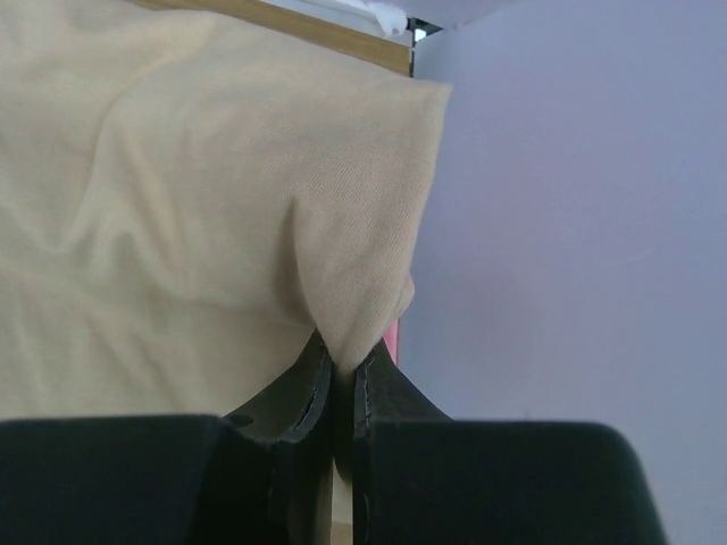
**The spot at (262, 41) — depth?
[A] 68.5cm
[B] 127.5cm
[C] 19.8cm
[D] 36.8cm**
C

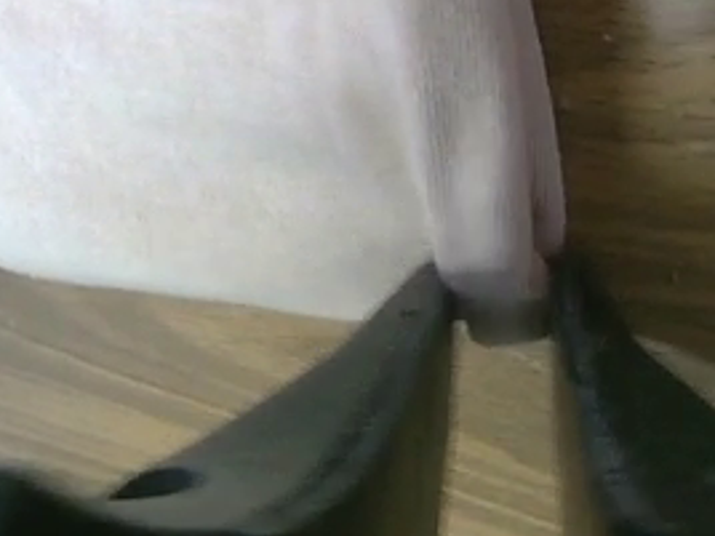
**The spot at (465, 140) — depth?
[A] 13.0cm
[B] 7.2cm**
A

